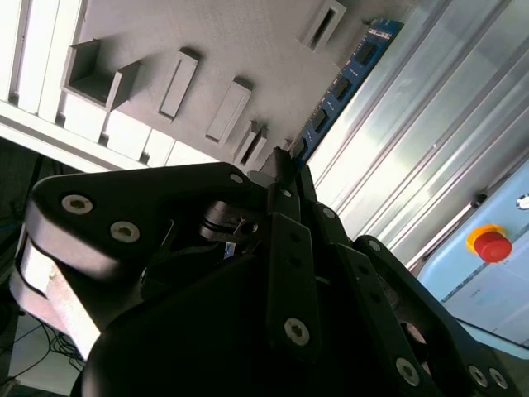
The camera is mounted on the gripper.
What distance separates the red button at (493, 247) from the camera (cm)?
30.2 centimetres
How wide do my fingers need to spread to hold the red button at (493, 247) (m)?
0.029 metres
